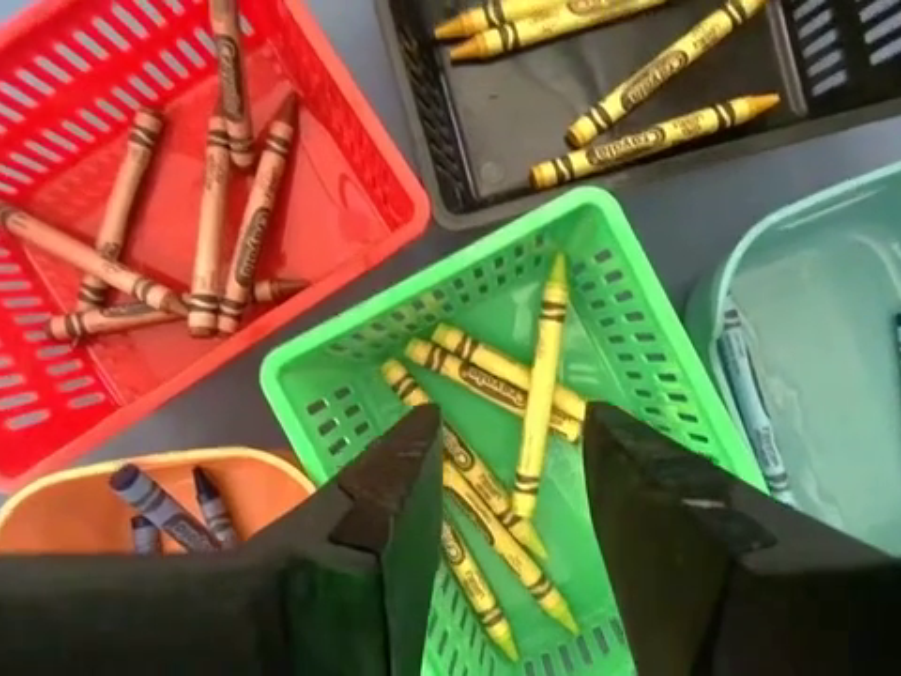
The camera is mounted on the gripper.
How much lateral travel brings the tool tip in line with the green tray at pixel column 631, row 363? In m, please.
0.050 m to the right.
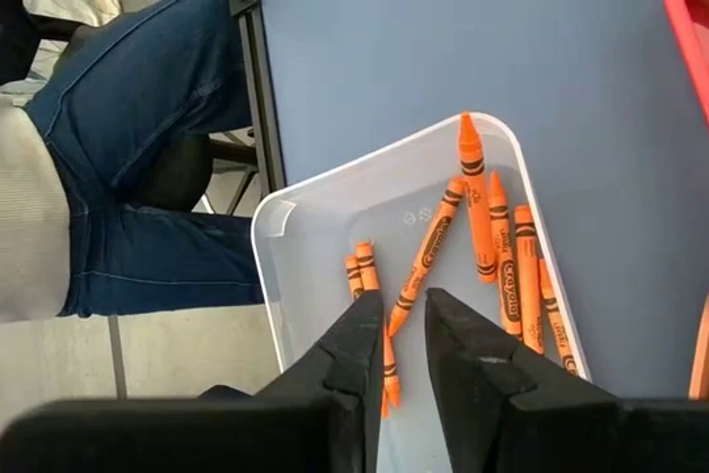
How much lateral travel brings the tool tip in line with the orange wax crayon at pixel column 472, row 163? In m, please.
0.028 m to the right.
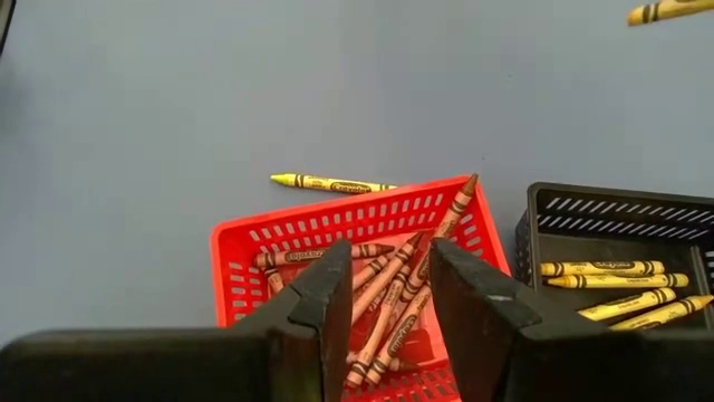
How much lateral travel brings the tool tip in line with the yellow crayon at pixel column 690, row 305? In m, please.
0.204 m to the right.
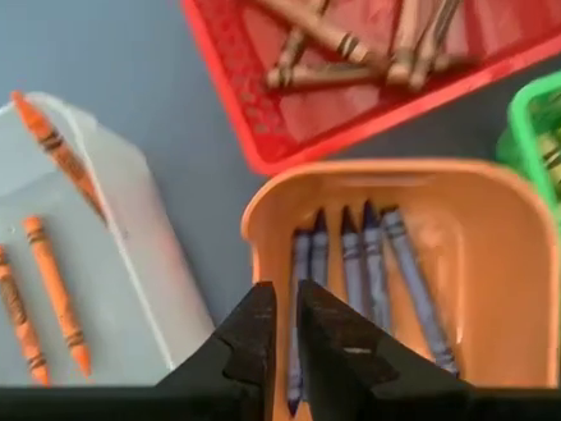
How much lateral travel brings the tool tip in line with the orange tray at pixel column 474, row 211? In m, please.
0.080 m to the right.
